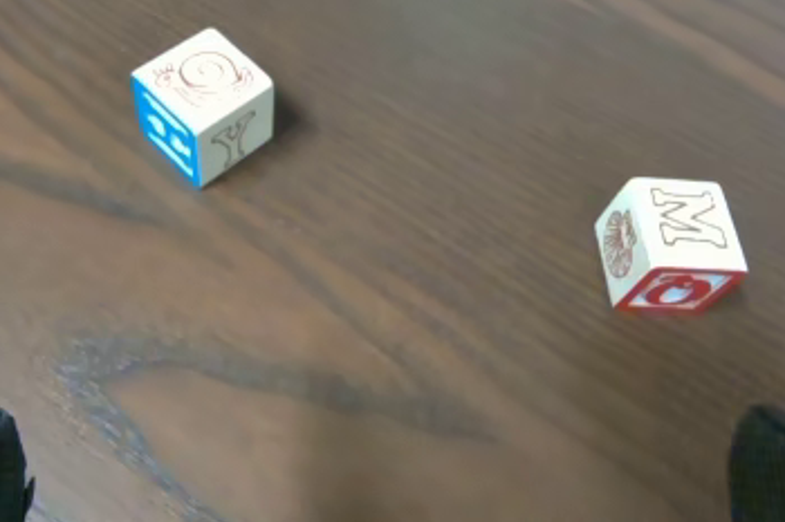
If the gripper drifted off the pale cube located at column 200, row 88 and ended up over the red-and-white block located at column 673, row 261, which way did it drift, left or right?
right

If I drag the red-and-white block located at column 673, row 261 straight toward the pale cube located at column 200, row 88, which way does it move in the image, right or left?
left

